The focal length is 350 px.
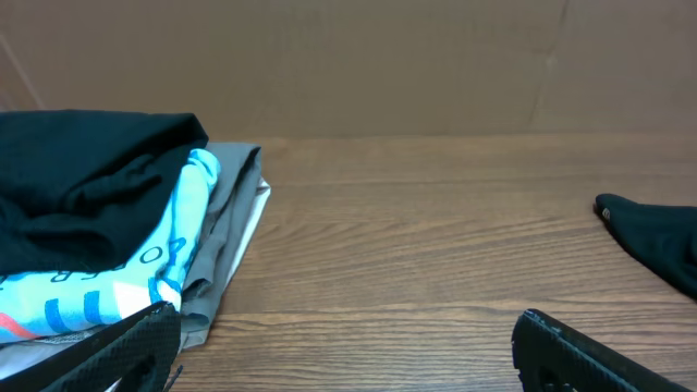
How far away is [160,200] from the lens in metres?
0.276

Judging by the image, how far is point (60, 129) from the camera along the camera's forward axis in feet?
1.028

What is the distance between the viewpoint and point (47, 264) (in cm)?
22.3

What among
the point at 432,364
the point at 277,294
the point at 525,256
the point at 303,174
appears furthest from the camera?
the point at 303,174

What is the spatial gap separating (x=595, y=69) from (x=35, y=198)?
740mm

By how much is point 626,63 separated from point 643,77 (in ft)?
0.153

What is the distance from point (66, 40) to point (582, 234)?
28.65 inches

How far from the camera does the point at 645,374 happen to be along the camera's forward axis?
2.38 inches

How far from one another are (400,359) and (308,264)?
12.9 cm

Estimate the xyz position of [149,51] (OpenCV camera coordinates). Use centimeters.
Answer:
(-29.6, -21.6, 51.9)

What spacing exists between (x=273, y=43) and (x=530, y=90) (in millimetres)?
427

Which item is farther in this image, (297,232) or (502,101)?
(502,101)

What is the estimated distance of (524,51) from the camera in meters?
0.555

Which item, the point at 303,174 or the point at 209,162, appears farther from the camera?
the point at 303,174

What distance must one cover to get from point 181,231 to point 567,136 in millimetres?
642

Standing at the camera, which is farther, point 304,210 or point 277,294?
point 304,210

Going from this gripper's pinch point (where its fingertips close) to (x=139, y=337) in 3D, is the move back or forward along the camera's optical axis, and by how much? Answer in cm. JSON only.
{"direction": "back", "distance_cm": 1.8}

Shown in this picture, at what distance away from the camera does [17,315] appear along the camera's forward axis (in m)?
0.203

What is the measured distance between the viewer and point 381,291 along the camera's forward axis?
32.2cm

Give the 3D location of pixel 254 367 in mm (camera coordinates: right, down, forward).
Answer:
(-70, 125, 259)

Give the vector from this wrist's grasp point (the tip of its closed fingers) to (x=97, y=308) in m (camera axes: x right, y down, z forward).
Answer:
(-0.150, 0.033, 0.114)

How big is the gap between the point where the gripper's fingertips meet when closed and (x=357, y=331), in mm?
205

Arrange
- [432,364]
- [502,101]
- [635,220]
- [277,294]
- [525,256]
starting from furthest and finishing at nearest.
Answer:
[502,101]
[635,220]
[525,256]
[277,294]
[432,364]

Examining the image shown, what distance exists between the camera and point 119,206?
0.257m

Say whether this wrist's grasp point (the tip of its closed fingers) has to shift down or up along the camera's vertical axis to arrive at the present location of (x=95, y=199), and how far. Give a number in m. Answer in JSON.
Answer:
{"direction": "up", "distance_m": 0.032}

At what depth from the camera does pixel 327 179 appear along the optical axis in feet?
1.618

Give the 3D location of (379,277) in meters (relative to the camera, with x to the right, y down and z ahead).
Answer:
(0.028, 0.076, 0.336)
